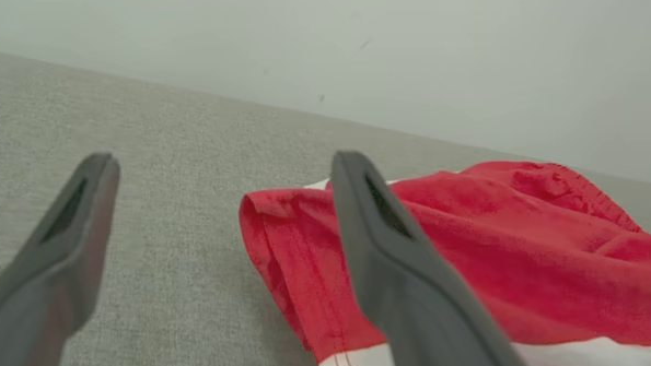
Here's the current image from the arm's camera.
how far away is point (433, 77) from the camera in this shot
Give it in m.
0.754
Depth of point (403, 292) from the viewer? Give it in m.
0.083
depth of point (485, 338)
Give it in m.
0.074
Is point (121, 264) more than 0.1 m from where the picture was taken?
Yep
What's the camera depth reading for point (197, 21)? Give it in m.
0.615
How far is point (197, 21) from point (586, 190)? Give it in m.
0.432
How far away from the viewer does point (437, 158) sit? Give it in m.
0.445
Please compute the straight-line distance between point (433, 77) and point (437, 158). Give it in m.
0.337
